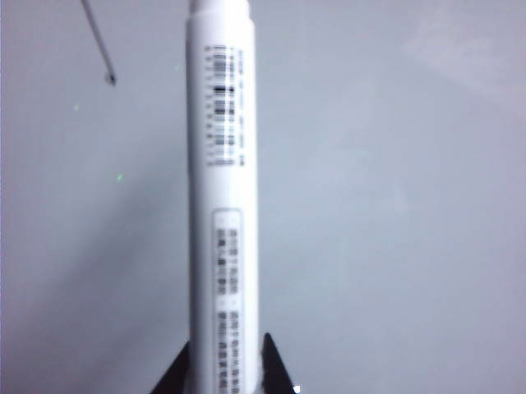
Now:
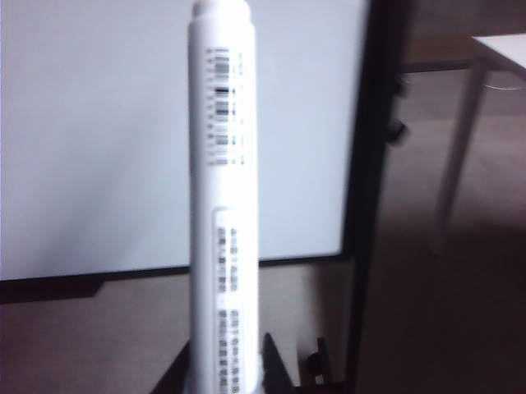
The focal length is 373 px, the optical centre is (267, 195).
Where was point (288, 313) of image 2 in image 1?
out of view
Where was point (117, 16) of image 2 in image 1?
[347, 301]
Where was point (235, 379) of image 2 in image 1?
moved
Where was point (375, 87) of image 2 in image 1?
out of view
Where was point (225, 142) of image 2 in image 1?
moved
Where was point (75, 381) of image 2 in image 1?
out of view
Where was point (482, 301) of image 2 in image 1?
out of view
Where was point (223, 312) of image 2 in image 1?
moved
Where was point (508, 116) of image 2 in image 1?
out of view
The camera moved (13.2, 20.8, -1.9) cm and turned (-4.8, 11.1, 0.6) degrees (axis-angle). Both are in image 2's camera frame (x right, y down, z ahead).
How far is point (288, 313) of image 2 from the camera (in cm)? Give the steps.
Same point in image 1: out of view, so can't triangulate
Depth by eye ≈ 127.2 cm
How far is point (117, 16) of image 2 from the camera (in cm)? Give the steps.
Same point in image 1: (347, 301)
Lens distortion: small
Without the rotation = (347, 301) rotated by (4.8, -11.1, -0.6) degrees = (274, 265)
Disparity in y = 265 - 16 = 249 px
Pixels from centre = 265 - 195 = 70 px
Depth = (focal length · move down - pixels from centre · move ahead) / disparity = (373 · 20.8 - 70 · (-1.9)) / 249 = (7758.4 - (-133)) / 249 = 7891.4 / 249 = 31.7 cm
